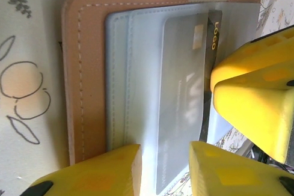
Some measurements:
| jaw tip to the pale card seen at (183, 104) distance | 0.029 m |
